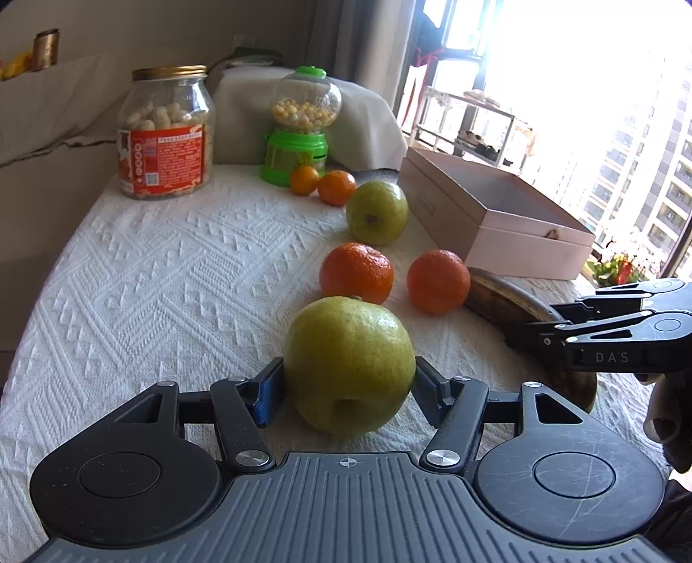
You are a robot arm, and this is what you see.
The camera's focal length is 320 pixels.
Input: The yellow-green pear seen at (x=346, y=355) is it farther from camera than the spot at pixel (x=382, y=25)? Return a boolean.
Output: false
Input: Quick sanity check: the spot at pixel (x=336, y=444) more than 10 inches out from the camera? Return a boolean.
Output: false
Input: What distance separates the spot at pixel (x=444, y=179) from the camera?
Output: 12.6 inches
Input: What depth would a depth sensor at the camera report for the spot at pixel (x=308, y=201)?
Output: 13.7 inches
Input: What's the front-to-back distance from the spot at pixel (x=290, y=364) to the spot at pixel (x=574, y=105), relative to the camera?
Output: 59.1 inches
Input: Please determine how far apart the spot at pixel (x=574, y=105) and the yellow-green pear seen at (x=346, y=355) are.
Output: 101.7 inches
